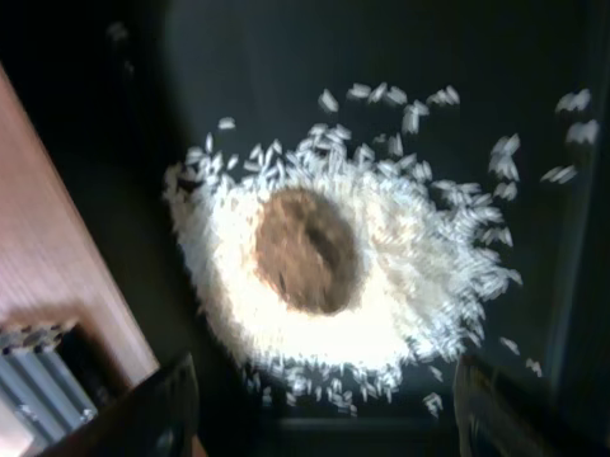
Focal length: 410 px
From where the camera is, is the spot at pixel (530, 118) the more distant one compared to the spot at pixel (564, 307)? Reply YES or NO.
=> NO
What's the range from the camera to the spot at pixel (304, 160)? Round it. Tell me briefly.
=> 16 centimetres or so.
What's the distance to the spot at pixel (417, 397) from the camera position? Round it. Tell me briefly.
=> Depth: 22 centimetres.
How far is the spot at pixel (530, 118) located from the spot at pixel (304, 160)? Round it. Tell me briefly.
=> That's roughly 8 centimetres.
does the camera sit more than 40 centimetres from the spot at pixel (112, 240)
Reply YES or NO.
=> NO
What is the distance between the camera and the spot at pixel (24, 140)? Round it. Tell me briefly.
=> Its depth is about 18 centimetres.
Would you say the spot at pixel (514, 361) lies more than 8 centimetres from where the camera is? Reply YES or NO.
=> YES
